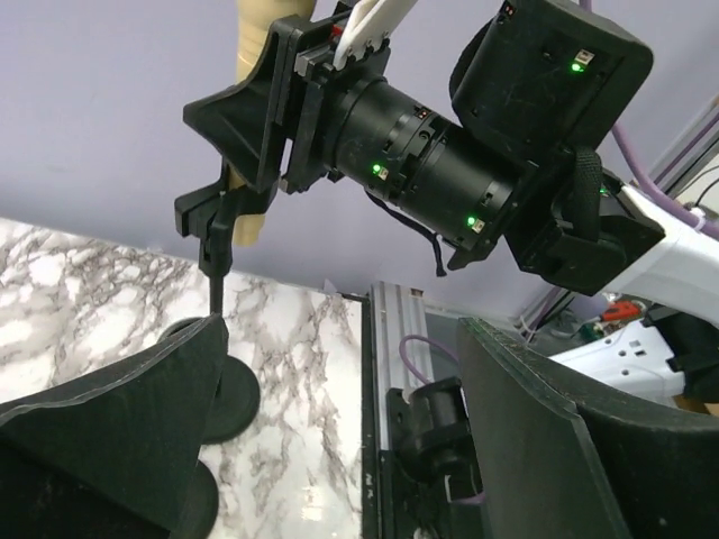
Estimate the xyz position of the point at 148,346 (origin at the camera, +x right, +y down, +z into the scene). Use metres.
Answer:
(-0.265, 0.089, 0.542)

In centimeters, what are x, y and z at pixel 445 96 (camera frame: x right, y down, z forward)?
(10.1, -21.9, 53.5)

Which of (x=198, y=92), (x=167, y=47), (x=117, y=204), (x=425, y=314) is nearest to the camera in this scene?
(x=167, y=47)

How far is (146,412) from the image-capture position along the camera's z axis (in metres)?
0.092

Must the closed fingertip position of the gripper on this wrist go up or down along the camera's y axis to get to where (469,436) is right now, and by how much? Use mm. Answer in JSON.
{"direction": "down", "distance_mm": 140}

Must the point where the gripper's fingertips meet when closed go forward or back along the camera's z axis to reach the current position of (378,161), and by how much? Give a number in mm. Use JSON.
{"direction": "forward", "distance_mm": 86}

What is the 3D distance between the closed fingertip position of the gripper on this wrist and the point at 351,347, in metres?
0.508

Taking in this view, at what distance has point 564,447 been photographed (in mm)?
74

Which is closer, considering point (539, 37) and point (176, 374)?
point (176, 374)

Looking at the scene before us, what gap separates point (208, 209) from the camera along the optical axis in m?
0.296

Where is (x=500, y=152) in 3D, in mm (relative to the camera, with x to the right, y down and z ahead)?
(65, -58, 208)

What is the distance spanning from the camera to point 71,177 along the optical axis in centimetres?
59.9

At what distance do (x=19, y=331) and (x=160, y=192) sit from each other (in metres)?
0.242

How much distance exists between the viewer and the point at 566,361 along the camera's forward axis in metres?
0.420

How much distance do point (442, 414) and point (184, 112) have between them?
1.186 ft

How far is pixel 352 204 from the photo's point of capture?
0.643 metres

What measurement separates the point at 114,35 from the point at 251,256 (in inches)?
13.38

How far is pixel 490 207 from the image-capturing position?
223 millimetres

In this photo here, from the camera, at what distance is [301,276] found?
2.434ft

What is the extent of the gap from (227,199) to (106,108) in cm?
35.6

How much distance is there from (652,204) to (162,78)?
514 millimetres

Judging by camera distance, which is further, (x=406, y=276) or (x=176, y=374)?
(x=406, y=276)

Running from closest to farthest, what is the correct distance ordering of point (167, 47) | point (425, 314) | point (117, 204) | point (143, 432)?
point (143, 432)
point (167, 47)
point (117, 204)
point (425, 314)

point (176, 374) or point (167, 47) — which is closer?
point (176, 374)

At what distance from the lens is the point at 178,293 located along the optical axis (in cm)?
60.9

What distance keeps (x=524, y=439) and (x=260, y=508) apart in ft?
1.477

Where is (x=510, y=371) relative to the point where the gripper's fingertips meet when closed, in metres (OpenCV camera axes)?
(0.040, 0.003, -0.051)
